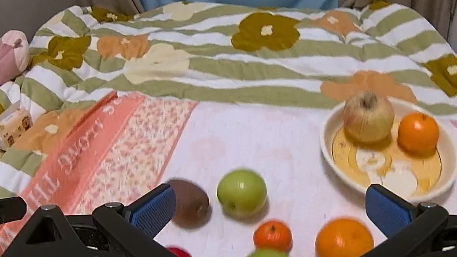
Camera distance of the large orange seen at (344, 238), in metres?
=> Relative to the camera, the large orange seen at (344, 238) sits at a depth of 0.259 m.
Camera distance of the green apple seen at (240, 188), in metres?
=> Relative to the camera, the green apple seen at (240, 188) sits at a depth of 0.309 m.
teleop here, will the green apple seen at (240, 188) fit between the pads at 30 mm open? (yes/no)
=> no
